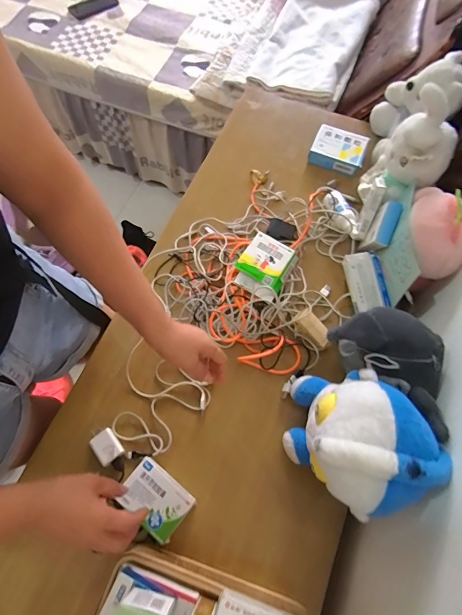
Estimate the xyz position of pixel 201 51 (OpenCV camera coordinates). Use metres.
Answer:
(-0.092, -0.787, 1.117)

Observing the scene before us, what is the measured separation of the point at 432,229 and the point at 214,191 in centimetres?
51.4

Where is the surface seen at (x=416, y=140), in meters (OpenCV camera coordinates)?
(0.292, -0.263, 0.571)

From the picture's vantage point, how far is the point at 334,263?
27.98 inches

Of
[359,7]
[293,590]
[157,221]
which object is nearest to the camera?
[293,590]

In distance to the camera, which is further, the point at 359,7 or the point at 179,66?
the point at 179,66

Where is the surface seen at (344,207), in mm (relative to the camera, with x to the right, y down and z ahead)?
(226, -200, 725)

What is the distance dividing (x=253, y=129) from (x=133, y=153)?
62.9 cm

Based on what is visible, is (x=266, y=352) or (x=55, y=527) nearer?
(x=55, y=527)

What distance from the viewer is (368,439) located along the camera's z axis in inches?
15.28

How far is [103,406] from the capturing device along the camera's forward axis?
24.16 inches

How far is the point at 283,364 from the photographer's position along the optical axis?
63.9 cm

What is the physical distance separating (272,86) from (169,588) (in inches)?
42.18

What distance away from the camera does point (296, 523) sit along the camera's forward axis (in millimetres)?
548

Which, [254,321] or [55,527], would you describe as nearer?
[55,527]

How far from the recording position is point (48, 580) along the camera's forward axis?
1.690 feet

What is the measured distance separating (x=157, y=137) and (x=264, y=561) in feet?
3.959

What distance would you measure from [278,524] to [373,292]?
40.8 centimetres

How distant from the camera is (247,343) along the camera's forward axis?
2.143 ft

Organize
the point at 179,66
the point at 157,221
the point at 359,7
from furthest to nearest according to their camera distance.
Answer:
1. the point at 157,221
2. the point at 179,66
3. the point at 359,7

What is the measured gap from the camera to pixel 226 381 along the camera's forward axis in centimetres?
64.1

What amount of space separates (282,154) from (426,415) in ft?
2.076

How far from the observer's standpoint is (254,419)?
2.021 ft
